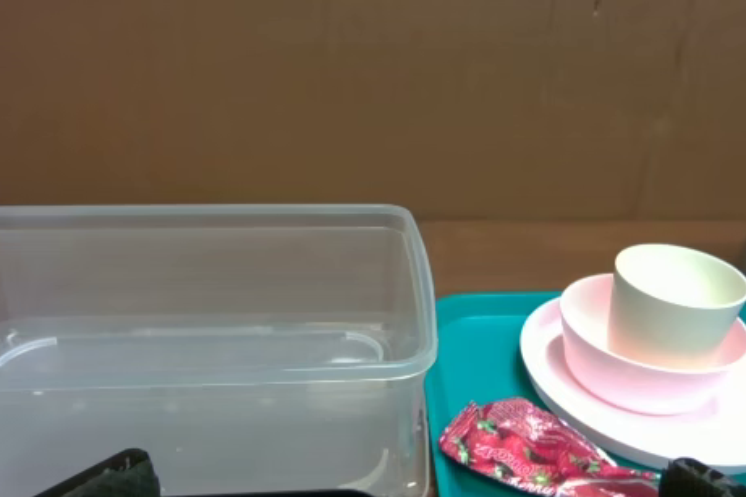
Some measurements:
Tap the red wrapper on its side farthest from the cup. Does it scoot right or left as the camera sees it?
Right.
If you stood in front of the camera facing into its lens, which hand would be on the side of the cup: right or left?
Left.
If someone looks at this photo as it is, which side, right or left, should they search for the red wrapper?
Right.
